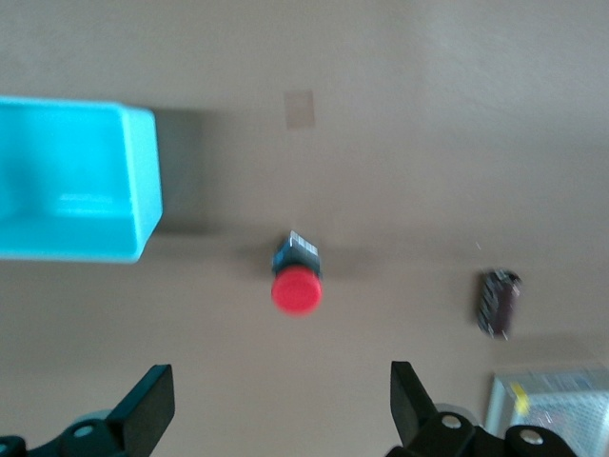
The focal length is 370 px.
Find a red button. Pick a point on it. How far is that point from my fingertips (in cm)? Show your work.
Where the fingertips would meet: at (284, 372), depth ≈ 16.4 cm
Red button: at (297, 286), depth ≈ 27.6 cm
Forward = object depth - fingertip depth = 27.6 - 16.4 = 11.2 cm
Right of the fingertips ≈ 0.3 cm
Down from the fingertips ≈ -2.2 cm
Total distance = √(forward² + right² + down²) = √(11.2² + 0.3² + (-2.2)²) = 11.4 cm
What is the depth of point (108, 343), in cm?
37.5
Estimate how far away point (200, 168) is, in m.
0.316
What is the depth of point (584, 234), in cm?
35.4
